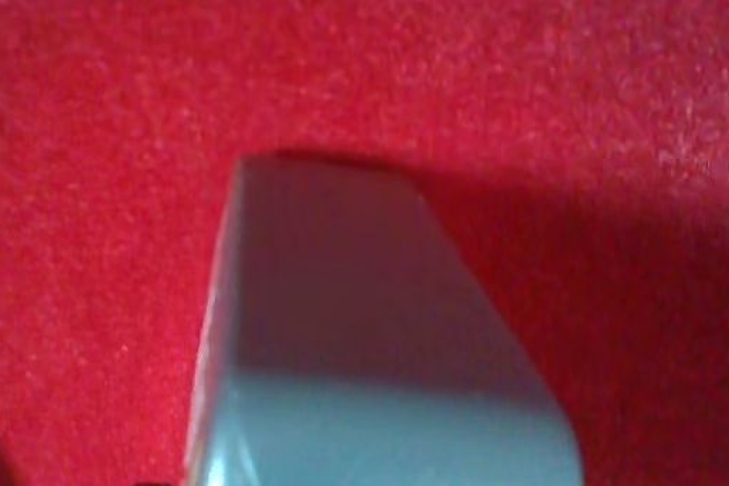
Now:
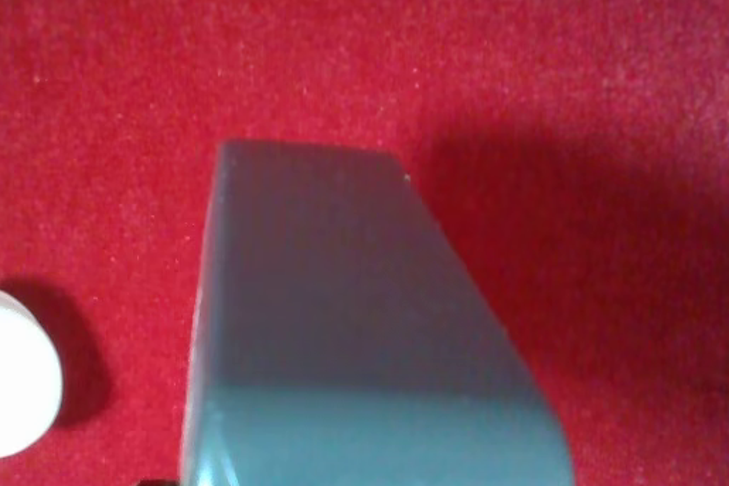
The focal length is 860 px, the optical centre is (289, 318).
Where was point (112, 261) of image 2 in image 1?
[28, 377]
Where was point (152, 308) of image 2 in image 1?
[81, 432]
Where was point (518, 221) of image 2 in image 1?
[546, 329]
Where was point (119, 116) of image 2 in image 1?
[29, 200]
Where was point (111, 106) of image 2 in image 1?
[18, 187]
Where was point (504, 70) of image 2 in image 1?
[529, 141]
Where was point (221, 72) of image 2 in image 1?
[160, 145]
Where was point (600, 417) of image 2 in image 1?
out of view
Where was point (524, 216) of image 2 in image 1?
[553, 322]
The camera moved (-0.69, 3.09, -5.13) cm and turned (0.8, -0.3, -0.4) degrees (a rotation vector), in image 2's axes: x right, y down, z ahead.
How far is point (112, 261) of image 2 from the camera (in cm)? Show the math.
In image 1: (28, 377)
Lens distortion: small
Without the rotation = (28, 377) rotated by (-0.8, 0.3, 0.4) degrees = (32, 387)
Disparity in y = 387 − 261 = 126 px
Pixels from centre = 387 − 318 = 69 px
Depth = (focal length × move down − pixels from centre × move ahead) / disparity = (860 × 3.09 − 69 × (-5.13)) / 126 = (2657.4 − (-353.97)) / 126 = 3011.37 / 126 = 23.9 cm
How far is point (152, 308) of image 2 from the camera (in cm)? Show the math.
In image 1: (81, 432)
Lens distortion: small
Without the rotation = (81, 432) rotated by (-0.8, 0.3, 0.4) degrees = (85, 443)
Disparity in y = 443 − 308 = 135 px
Pixels from centre = 443 − 318 = 125 px
Depth = (focal length × move down − pixels from centre × move ahead) / disparity = (860 × 3.09 − 125 × (-5.13)) / 135 = (2657.4 − (-641.25)) / 135 = 3298.65 / 135 = 24.4 cm
